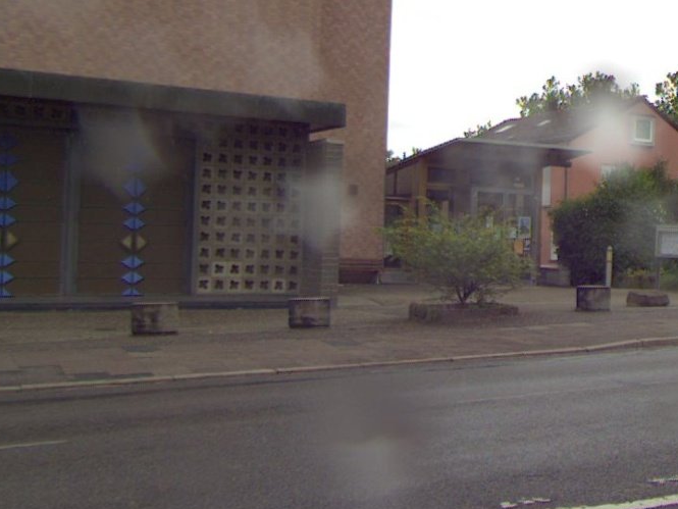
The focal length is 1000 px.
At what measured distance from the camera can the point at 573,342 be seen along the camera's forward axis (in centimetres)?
1299

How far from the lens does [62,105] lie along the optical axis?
19.7 meters

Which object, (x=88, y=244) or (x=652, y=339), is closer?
(x=652, y=339)

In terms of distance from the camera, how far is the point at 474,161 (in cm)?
3003

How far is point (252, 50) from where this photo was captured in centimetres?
2474

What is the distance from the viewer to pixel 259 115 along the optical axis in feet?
69.2

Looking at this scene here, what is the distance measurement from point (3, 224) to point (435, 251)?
327 inches

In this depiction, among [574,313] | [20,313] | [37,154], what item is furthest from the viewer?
[37,154]

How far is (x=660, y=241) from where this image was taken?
2600 cm

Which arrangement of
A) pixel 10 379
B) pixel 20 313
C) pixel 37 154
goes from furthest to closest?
1. pixel 37 154
2. pixel 20 313
3. pixel 10 379

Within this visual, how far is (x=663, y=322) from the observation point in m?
14.2

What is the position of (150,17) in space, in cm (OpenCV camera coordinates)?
(-415, -518, 2385)

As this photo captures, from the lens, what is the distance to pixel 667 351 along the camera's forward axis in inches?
464

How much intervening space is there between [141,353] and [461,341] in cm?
385

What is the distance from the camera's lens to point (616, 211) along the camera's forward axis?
2838 cm

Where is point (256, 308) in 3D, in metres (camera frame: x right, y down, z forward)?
(-1.34, 0.89, 17.99)

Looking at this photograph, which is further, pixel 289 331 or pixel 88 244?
pixel 88 244

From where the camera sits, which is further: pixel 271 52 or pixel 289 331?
pixel 271 52

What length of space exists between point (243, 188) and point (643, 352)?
37.0ft

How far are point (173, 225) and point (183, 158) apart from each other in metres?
1.29

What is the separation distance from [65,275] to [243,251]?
3.29m

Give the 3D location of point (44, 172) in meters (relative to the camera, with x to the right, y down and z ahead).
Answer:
(-5.25, -1.47, 19.82)

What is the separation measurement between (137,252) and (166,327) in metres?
6.82
